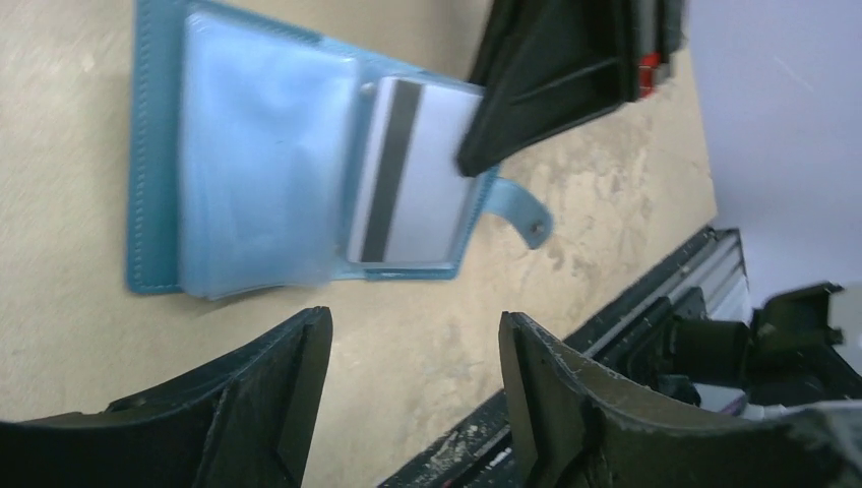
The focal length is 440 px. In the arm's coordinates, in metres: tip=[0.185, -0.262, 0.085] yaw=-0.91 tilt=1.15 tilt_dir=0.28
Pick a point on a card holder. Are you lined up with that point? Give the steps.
Card holder: at (300, 188)
Where the gripper would land, going straight down: (316, 318)
Offset right in the picture: about -0.025 m
Offset up in the picture: about 0.050 m
Picture right, in the arm's axes = (cos(yaw), sin(yaw)) = (cos(-0.91), sin(-0.91)) = (0.614, -0.790)
Picture up, in the arm's axes = (-sin(yaw), cos(yaw)) = (0.790, 0.614)
Move = offset right * picture right + offset up * picture up = -0.025 * (0.614, -0.790) + 0.050 * (0.790, 0.614) = (0.024, 0.050) m
Target = tip + move = (0.185, -0.262) + (0.024, 0.050) = (0.209, -0.212) m
Distance to move = sqrt(0.024^2 + 0.050^2) = 0.055 m
Lined up (within 0.02 m)? 0.055 >= 0.02, so no
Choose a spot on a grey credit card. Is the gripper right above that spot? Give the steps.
Grey credit card: at (417, 195)
Where the gripper would land, going straight down: (316, 318)
Offset right in the picture: about 0.033 m
Offset up in the picture: about 0.058 m
Picture right, in the arm's axes = (cos(yaw), sin(yaw)) = (cos(-0.91), sin(-0.91)) = (0.614, -0.790)
Picture up, in the arm's axes = (-sin(yaw), cos(yaw)) = (0.790, 0.614)
Move = offset right * picture right + offset up * picture up = 0.033 * (0.614, -0.790) + 0.058 * (0.790, 0.614) = (0.066, 0.010) m
Target = tip + move = (0.185, -0.262) + (0.066, 0.010) = (0.251, -0.252) m
Distance to move = sqrt(0.066^2 + 0.010^2) = 0.067 m
Lined up (within 0.02 m)? 0.067 >= 0.02, so no
